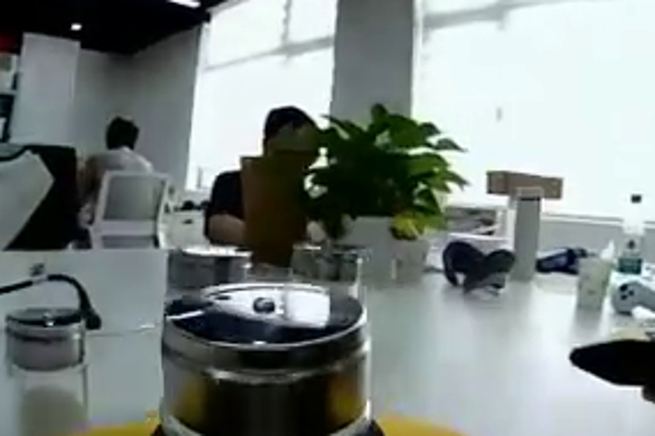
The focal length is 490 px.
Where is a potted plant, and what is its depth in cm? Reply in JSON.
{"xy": [381, 176], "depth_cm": 95.9}
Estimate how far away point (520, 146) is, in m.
2.273
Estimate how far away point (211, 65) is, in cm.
431.5
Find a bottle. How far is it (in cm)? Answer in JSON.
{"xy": [633, 234], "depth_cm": 89.2}
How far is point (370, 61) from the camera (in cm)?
294.8
